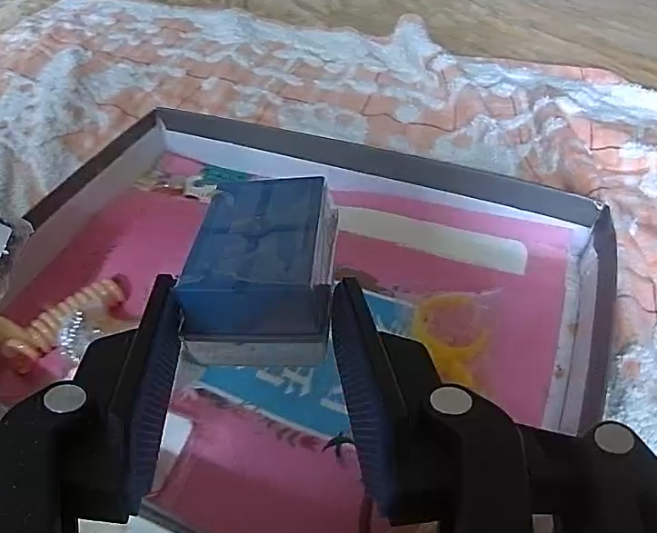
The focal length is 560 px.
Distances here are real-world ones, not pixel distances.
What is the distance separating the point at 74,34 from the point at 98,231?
363 mm

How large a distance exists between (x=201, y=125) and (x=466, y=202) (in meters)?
0.182

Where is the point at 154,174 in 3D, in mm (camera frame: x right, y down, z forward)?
(-120, -62, 370)

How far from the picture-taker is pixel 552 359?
262 millimetres

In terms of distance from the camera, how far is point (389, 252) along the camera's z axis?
314 millimetres

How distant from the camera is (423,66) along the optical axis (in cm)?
45.5

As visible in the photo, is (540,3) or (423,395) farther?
(540,3)

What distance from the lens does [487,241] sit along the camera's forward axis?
0.316 metres

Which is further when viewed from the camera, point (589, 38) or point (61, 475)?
point (589, 38)

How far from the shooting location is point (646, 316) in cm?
26.4

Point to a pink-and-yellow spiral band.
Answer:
[58,309]

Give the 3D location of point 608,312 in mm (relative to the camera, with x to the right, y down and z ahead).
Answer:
(131, 27, 238)

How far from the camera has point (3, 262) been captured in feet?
0.652

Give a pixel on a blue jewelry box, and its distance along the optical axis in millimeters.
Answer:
(263, 245), 118 millimeters

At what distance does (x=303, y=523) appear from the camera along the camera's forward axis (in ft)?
0.688

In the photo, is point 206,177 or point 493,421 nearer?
point 493,421

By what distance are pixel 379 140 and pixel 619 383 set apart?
0.245 meters

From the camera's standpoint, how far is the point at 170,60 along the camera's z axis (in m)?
0.499

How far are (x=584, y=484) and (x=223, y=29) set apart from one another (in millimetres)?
572
